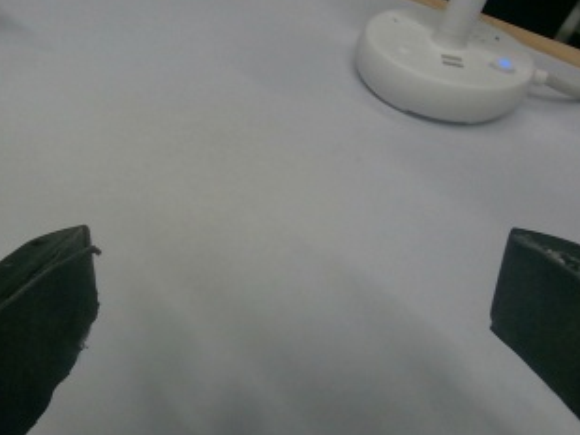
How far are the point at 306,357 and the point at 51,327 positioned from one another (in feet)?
0.350

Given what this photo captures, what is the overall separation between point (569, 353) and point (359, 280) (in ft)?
0.358

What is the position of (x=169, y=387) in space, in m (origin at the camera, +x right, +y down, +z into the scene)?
(-0.042, 0.060, 0.140)

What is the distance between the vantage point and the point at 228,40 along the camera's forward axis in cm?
31.5

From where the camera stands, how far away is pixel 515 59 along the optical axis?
0.941 ft

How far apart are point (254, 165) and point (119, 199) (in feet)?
0.241

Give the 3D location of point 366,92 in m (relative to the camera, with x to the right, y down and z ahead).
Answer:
(0.053, -0.087, 0.290)

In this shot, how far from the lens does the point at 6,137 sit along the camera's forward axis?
0.685ft

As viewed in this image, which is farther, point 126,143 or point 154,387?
point 126,143

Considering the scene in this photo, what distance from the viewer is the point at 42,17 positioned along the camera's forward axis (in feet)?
0.983

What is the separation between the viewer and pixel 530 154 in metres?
0.268

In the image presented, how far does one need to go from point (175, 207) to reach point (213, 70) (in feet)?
0.433

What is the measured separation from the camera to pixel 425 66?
0.265m

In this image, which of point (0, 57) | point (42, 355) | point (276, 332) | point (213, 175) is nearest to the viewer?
point (42, 355)

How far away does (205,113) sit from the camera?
0.248m

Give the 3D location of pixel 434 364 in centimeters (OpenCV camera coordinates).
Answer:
(5.5, 5.7, 16.2)

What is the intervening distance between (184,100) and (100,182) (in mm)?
86

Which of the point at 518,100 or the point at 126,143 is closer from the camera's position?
the point at 126,143

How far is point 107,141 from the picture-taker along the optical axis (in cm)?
21.9

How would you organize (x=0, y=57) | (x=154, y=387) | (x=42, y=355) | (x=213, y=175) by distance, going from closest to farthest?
(x=42, y=355) < (x=154, y=387) < (x=213, y=175) < (x=0, y=57)

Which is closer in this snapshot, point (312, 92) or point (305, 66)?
point (312, 92)

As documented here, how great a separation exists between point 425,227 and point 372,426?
0.338ft

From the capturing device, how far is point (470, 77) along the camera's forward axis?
26.2 cm
